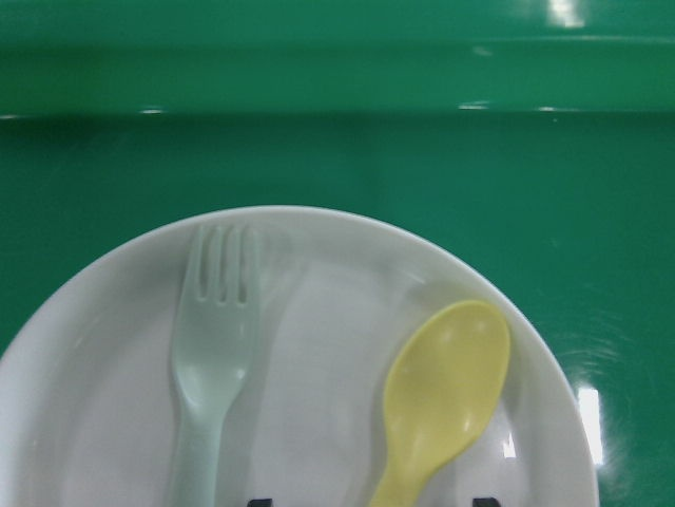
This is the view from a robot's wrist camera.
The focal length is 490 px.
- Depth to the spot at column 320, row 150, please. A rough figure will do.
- ~160 mm.
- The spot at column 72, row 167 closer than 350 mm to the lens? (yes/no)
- Yes.
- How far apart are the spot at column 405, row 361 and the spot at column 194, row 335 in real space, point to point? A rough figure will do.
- ~66 mm.
